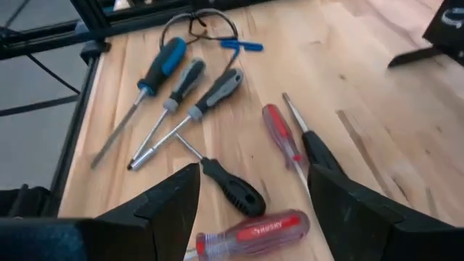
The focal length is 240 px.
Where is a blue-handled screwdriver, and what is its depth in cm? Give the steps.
Location: (168, 59)
Endpoints: (91, 168), (182, 39)
Span in pixels = √((182 − 91)² + (168 − 39)²) = 158 px
Actual span ≈ 24.8 cm
Depth = focal length × actual span / span in pixels = 240 × 24.8 / 158 = 37.7 cm
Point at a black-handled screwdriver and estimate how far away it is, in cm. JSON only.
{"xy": [243, 196], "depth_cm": 23.3}
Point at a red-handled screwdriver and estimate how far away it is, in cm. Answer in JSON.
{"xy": [266, 232], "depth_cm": 20.8}
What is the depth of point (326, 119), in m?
0.306
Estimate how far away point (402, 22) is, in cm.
40.6
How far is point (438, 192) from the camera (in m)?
0.235
